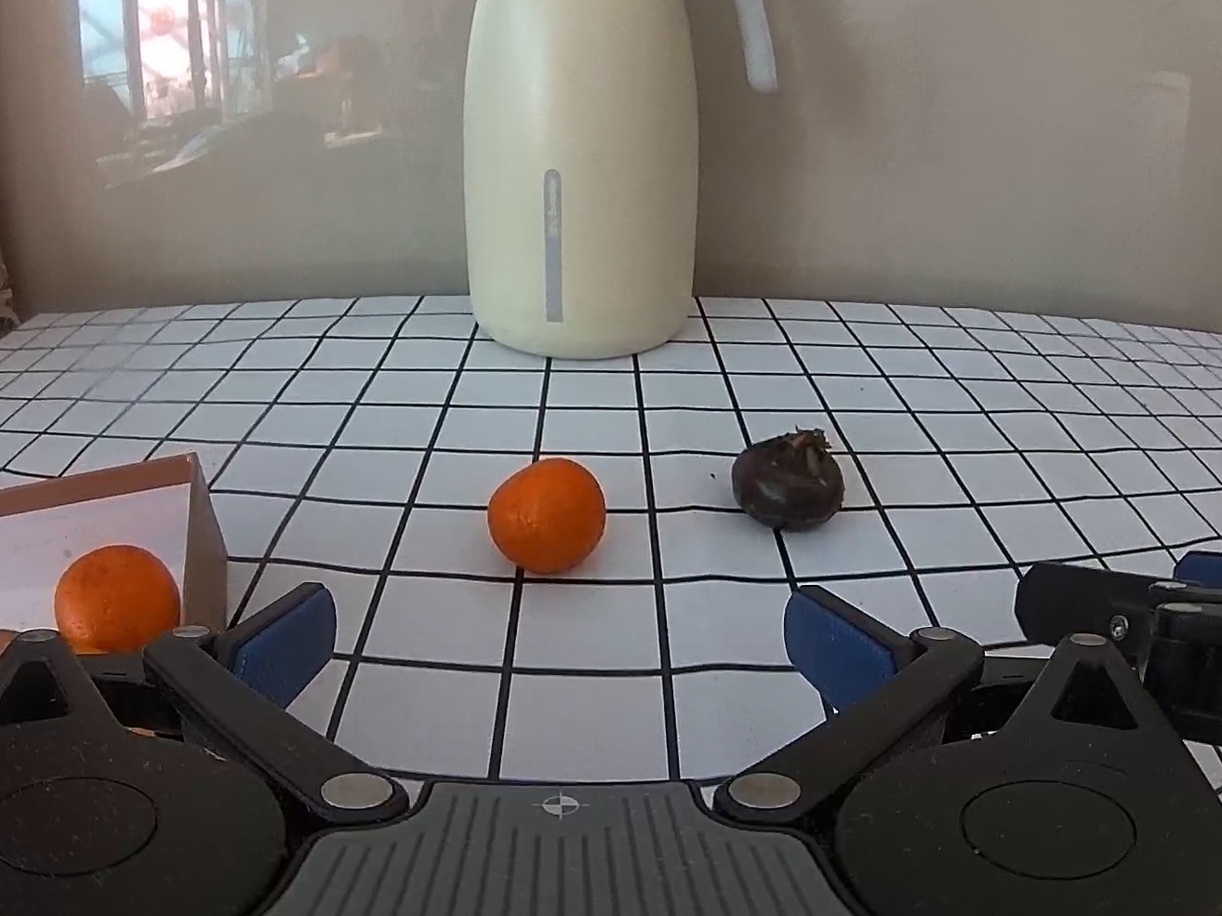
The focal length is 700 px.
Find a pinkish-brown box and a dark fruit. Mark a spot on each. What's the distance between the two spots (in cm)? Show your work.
Pinkish-brown box: pixel (195, 516), depth ~ 19.6 cm
Dark fruit: pixel (788, 479), depth ~ 24.6 cm
Difference in the image plane ~ 19.8 cm
Depth difference = 24.6 - 19.6 = 5.0 cm
Total distance = sqrt(difference in the image plane**2 + depth difference**2) = sqrt(19.8**2 + 5.0**2) = 20.4 cm
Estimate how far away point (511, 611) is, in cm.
22.3
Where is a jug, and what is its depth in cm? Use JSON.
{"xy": [583, 116], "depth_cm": 32.1}
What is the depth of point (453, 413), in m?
0.338
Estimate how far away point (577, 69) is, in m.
0.311
